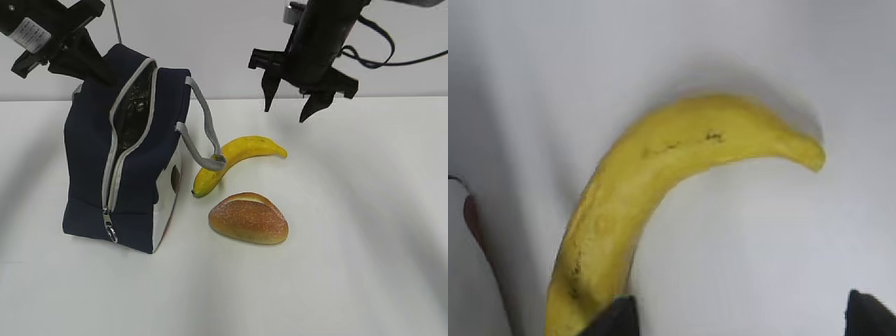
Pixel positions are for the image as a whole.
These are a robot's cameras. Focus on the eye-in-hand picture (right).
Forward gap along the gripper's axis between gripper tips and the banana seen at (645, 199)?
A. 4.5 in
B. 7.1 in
A
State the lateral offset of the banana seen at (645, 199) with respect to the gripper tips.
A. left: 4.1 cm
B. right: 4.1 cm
A
